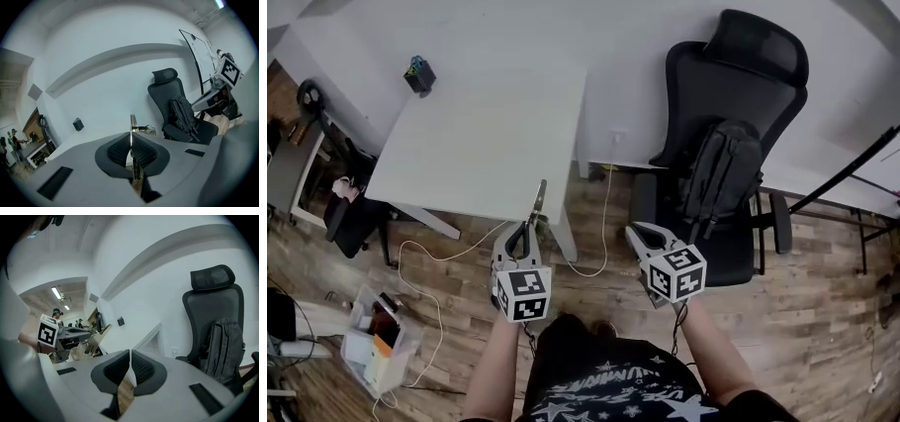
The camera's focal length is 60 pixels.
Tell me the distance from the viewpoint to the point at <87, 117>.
75.4 centimetres

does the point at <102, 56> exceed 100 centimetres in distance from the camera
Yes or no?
No

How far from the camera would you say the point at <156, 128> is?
91.0 centimetres

